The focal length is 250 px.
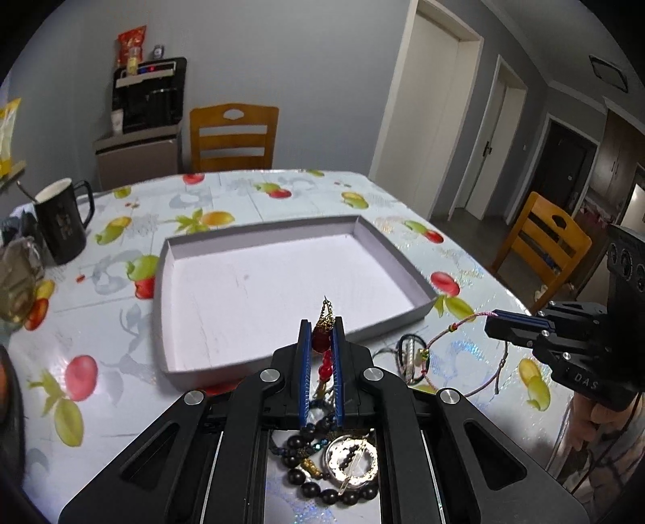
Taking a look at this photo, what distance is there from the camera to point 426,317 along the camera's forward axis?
0.29m

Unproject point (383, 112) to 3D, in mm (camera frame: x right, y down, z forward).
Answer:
(417, -1066, 1446)

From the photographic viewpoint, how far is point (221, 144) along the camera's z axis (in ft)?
3.18

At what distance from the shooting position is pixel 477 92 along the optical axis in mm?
1549

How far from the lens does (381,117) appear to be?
1469 mm

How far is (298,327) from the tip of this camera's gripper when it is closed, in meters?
0.13

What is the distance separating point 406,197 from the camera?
216.4 cm

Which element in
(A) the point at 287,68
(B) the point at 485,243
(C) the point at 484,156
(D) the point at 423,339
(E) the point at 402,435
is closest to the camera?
(E) the point at 402,435

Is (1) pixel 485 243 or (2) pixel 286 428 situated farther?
(1) pixel 485 243

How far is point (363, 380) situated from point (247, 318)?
0.20 m

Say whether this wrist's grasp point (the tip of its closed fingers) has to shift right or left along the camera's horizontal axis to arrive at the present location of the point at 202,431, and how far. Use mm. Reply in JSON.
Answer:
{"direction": "left", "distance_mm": 36}

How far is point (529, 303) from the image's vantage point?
1.69 metres

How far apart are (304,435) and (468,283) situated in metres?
0.35

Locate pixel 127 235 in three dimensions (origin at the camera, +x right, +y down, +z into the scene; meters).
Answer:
(-0.321, -0.052, 0.313)

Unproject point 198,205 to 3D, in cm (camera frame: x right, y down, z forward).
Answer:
(-23.1, -11.3, 41.0)

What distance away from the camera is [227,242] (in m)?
0.31

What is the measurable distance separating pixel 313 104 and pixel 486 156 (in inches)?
106.37

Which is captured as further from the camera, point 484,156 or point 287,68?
point 484,156

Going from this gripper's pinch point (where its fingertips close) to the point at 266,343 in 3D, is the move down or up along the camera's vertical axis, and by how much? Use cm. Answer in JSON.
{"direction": "down", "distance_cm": 3.9}

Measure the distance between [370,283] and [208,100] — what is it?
1289 millimetres

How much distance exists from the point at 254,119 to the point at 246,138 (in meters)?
0.10

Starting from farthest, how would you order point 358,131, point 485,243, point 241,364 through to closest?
1. point 485,243
2. point 358,131
3. point 241,364

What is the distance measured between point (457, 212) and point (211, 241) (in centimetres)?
331.5

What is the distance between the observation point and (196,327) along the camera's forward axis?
0.732 ft

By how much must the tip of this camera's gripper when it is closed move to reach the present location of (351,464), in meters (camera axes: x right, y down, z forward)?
(0.023, 0.121, 0.019)

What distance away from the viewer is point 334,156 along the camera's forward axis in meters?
1.54

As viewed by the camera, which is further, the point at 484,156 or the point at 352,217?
the point at 484,156
